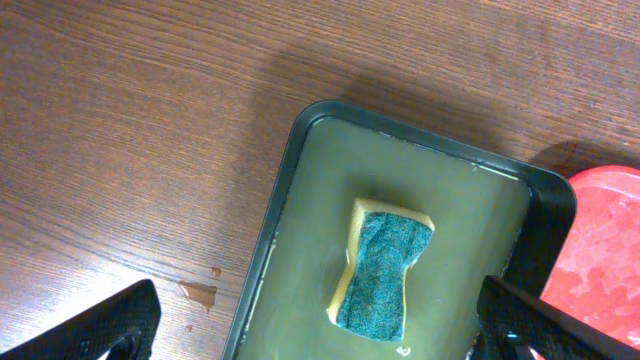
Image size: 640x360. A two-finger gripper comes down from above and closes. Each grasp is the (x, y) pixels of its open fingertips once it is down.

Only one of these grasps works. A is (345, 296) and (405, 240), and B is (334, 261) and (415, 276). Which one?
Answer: B

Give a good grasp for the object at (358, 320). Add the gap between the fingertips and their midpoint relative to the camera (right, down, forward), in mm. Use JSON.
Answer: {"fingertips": [[333, 254], [416, 274]], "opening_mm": 64, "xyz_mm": [40, 62, 242]}

